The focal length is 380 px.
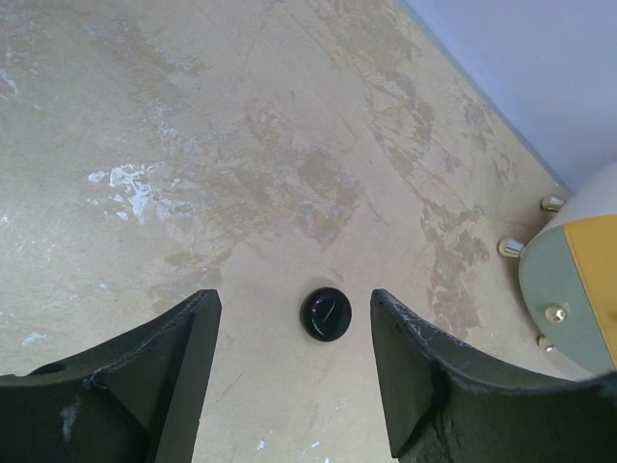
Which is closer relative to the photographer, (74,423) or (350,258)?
(74,423)

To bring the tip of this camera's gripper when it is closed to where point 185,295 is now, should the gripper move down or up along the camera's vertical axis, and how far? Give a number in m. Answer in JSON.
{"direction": "down", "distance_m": 0.023}

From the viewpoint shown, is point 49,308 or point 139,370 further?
point 49,308

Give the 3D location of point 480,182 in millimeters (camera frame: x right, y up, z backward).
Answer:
(215, 67, -481)

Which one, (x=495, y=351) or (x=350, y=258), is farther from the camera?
(x=495, y=351)

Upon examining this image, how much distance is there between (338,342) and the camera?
0.36 meters

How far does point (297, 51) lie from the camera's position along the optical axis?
36.0 centimetres

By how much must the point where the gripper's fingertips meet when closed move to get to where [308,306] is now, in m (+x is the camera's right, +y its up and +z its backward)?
(0.004, -0.038, -0.184)

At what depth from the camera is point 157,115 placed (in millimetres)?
293

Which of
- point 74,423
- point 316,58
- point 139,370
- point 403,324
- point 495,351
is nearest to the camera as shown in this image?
point 74,423

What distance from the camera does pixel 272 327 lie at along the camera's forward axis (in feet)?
1.08

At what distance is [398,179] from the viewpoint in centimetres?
41.2

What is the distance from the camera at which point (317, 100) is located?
36.7 cm

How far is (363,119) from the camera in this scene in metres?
0.39

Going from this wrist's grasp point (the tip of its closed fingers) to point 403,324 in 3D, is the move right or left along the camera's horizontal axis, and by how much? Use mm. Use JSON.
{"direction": "right", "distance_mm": 33}

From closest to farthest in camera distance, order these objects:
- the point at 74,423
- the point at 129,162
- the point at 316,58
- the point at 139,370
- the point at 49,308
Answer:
the point at 74,423, the point at 139,370, the point at 49,308, the point at 129,162, the point at 316,58

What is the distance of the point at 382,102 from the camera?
1.341 feet

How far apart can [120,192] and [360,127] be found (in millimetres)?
238

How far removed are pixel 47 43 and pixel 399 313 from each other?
303 millimetres

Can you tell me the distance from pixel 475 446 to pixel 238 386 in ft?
0.93

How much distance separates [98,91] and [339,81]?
221 mm

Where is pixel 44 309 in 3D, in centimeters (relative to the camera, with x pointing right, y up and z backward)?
(-18.1, -5.0, -25.0)

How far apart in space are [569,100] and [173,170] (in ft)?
1.60

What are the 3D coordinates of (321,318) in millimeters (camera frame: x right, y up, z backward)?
(7, -74, -333)

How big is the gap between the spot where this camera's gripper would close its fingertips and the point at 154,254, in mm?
179

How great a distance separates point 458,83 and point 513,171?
14.7 centimetres

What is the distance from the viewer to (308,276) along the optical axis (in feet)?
1.15
